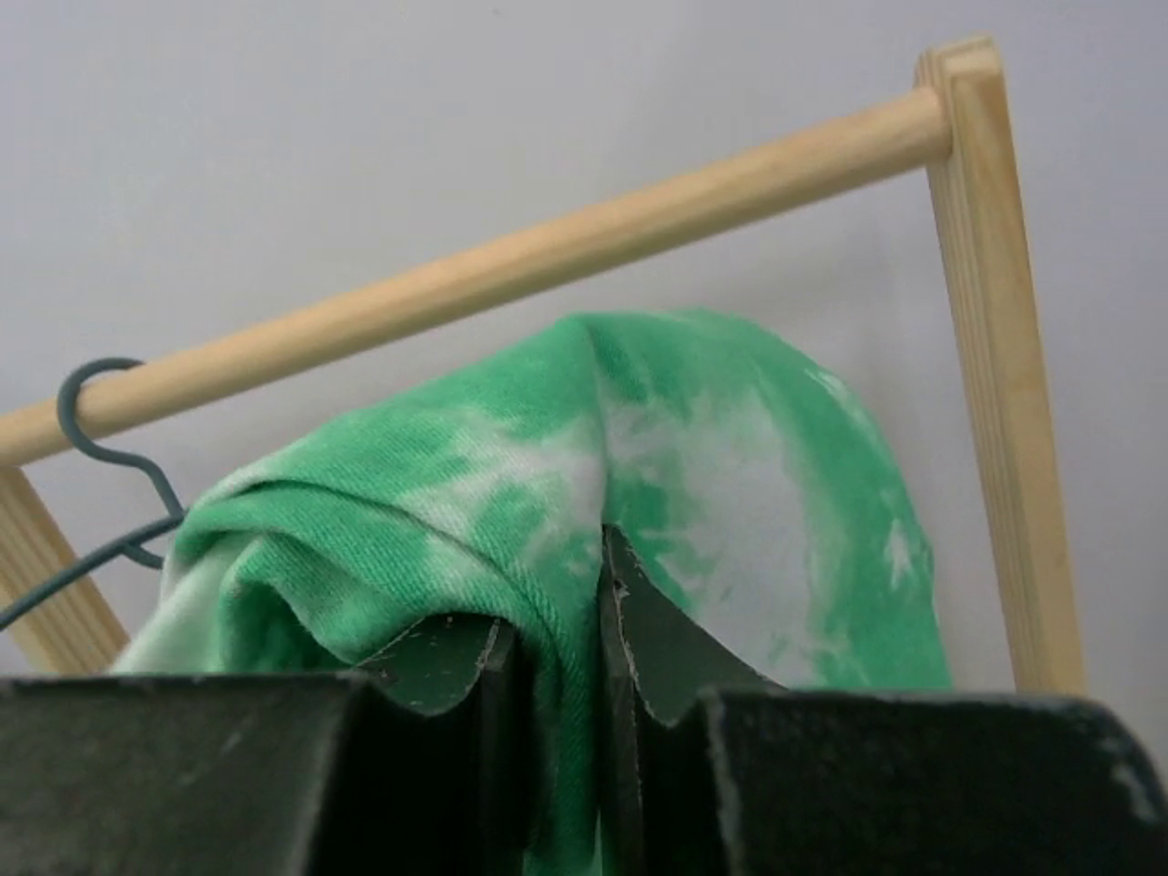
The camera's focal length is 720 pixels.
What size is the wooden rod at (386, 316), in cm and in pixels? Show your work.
Physical span: about 41.4 cm
Edge pixels: (83, 425), (944, 118)
Span in pixels = sqrt((944 - 83)^2 + (425 - 118)^2) = 914 px
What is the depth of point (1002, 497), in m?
0.317
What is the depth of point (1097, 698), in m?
0.514
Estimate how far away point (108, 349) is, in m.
0.513
